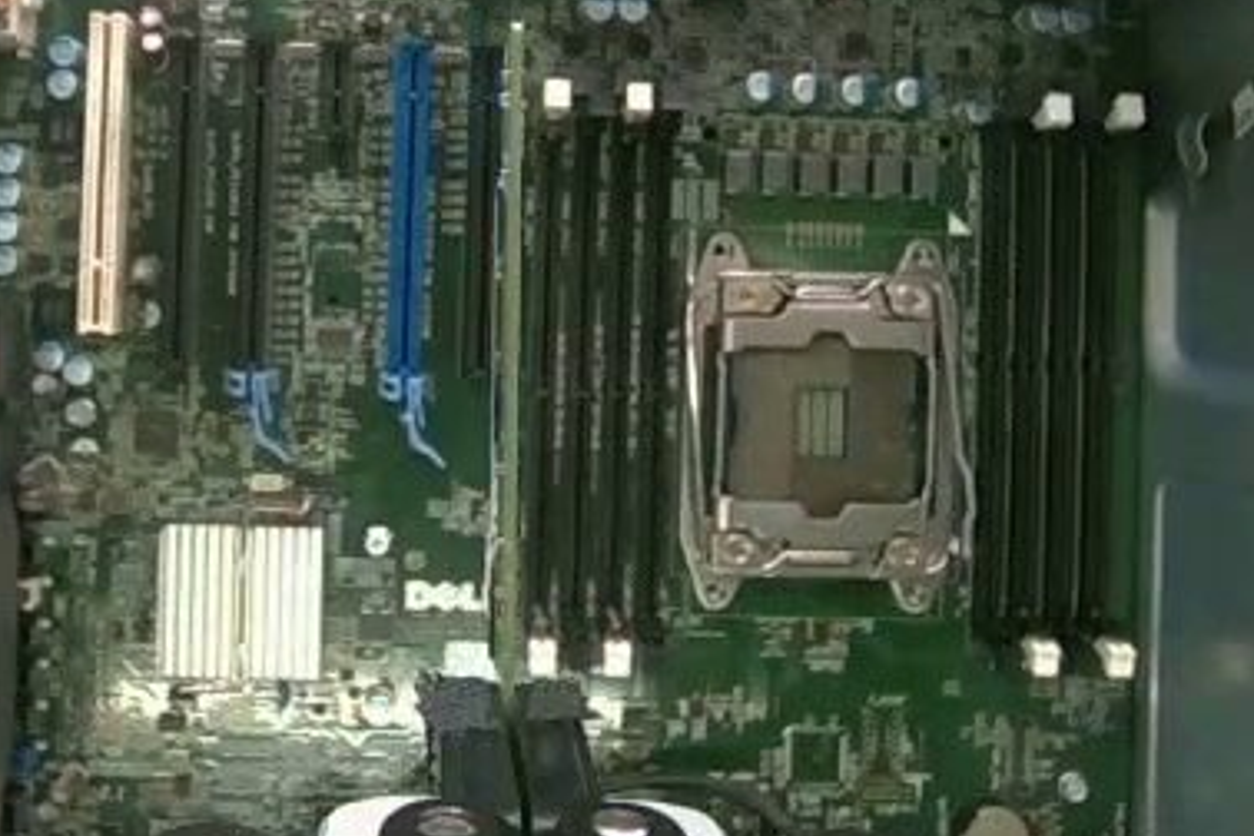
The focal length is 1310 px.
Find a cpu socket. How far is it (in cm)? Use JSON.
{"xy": [827, 469], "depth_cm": 35.9}
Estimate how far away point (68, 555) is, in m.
0.356
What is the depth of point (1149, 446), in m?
0.360
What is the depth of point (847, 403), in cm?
35.9
